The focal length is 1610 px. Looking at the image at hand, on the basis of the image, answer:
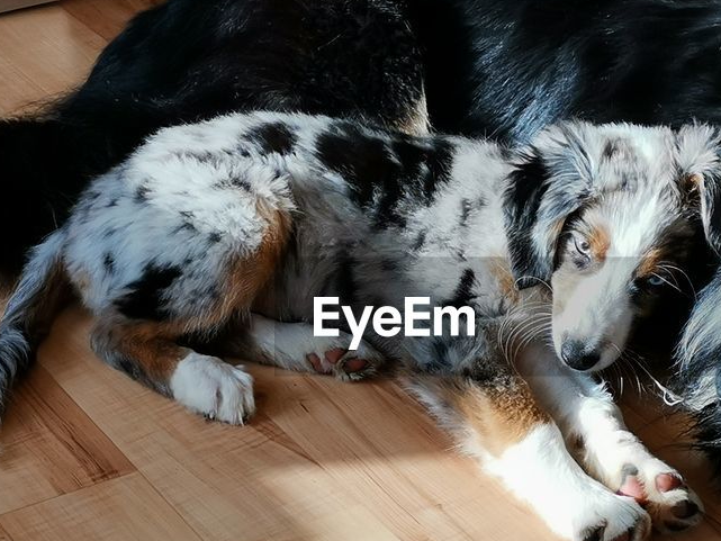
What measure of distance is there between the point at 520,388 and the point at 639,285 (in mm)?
208

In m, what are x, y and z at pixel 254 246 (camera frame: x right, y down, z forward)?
(-0.14, -0.03, 2.16)

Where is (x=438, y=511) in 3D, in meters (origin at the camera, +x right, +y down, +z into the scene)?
(0.10, 0.30, 1.97)

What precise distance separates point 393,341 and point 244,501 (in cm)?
37

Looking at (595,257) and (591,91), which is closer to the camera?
(595,257)

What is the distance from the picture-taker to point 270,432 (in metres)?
2.12

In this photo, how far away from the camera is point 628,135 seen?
2.16 metres

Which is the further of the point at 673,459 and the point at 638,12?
the point at 638,12

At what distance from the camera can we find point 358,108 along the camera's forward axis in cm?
267

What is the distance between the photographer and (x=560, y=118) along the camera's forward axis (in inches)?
98.8

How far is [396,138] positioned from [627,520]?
71 cm

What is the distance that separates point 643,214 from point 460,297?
299mm

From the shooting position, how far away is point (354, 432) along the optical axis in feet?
6.97

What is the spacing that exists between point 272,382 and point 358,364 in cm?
12

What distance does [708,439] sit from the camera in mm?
2030

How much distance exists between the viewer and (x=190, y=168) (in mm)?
2216

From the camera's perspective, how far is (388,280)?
2247 millimetres

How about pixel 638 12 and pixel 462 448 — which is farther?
pixel 638 12

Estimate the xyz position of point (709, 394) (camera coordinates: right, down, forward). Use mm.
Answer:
(447, 159, 2031)

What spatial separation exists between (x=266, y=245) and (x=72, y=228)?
0.97 ft

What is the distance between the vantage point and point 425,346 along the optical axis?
221cm
